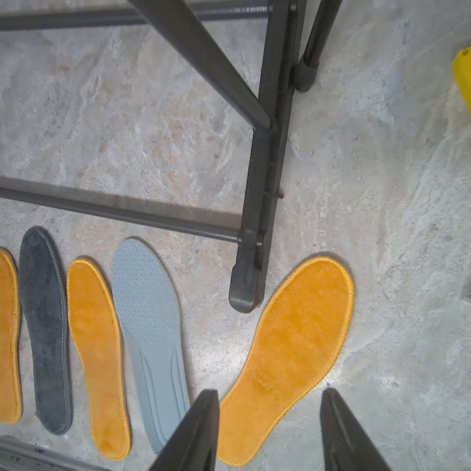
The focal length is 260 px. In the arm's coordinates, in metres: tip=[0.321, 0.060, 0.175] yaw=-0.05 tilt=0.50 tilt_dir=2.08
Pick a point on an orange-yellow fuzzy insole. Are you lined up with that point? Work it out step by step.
Orange-yellow fuzzy insole: pixel (93, 322)
Spot straight below the gripper: (315, 298)
Offset right in the image ≈ -0.273 m
Offset up in the image ≈ -0.047 m
Image right, in the arm's axes = (cos(yaw), sin(yaw)) = (cos(-0.05), sin(-0.05)) = (0.999, -0.050)
Image up, in the arm's axes = (-sin(yaw), cos(yaw)) = (0.050, 0.999)
Move = offset right × image right + offset up × image up = -0.273 × (0.999, -0.050) + (-0.047) × (0.050, 0.999) = (-0.275, -0.033) m
Goal = tip + move = (0.321, 0.060) + (-0.275, -0.033) = (0.046, 0.027) m
Distance to move = √((-0.275)² + (-0.033)²) = 0.277 m
Lined up (within 0.02 m)? 0.277 ≥ 0.02, so no
